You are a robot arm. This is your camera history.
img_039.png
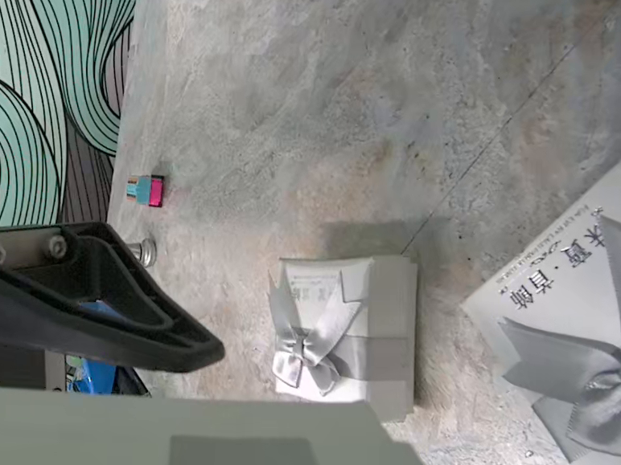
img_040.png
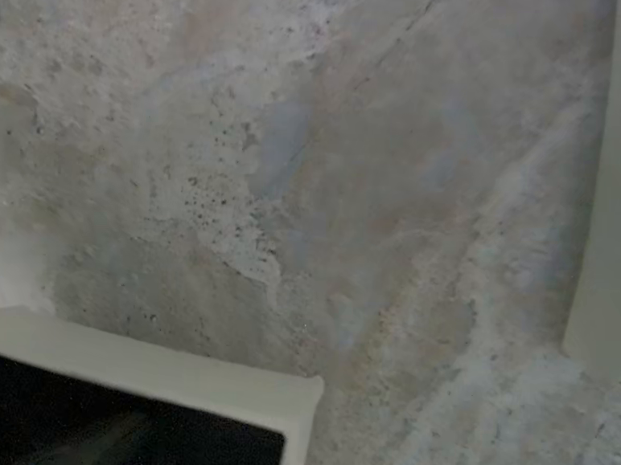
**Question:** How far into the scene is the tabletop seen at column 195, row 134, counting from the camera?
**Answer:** 12.4 centimetres

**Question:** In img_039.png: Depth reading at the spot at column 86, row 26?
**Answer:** 66.7 centimetres

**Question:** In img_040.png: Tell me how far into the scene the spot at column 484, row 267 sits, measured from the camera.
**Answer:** 12.5 centimetres

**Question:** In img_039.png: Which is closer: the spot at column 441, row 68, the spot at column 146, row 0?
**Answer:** the spot at column 441, row 68

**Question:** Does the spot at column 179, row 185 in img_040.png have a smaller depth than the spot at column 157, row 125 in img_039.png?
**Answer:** yes

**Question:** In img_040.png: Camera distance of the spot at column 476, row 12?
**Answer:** 12.4 centimetres

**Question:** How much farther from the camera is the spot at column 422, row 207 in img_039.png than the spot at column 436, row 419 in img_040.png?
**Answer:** 17.5 centimetres

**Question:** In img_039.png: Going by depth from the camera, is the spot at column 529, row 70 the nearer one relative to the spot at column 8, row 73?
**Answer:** yes

